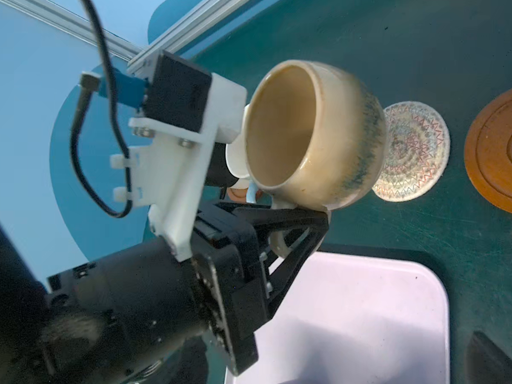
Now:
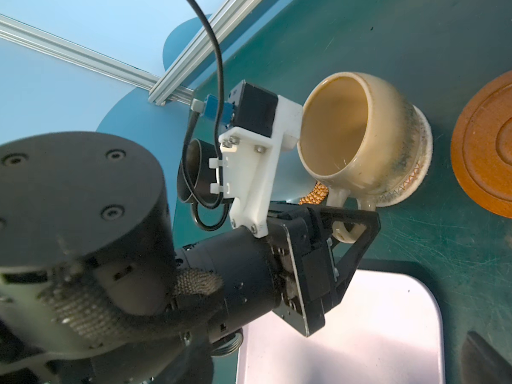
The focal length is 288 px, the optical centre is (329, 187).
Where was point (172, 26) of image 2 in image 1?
out of view
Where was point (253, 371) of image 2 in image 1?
hidden
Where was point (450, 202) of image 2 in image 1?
[459, 197]
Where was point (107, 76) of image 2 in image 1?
[83, 40]
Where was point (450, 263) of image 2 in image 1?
[458, 253]
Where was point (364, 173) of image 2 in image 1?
moved
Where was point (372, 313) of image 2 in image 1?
[378, 298]
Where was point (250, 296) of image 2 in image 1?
moved
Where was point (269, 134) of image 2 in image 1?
moved
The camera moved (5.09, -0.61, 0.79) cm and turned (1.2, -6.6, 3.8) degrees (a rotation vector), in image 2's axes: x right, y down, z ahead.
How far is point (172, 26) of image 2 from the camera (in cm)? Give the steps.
Same point in image 1: out of view, so can't triangulate
Depth: about 61.5 cm
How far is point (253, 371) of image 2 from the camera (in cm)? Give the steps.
Same point in image 1: hidden, so can't triangulate
Depth: about 40.6 cm
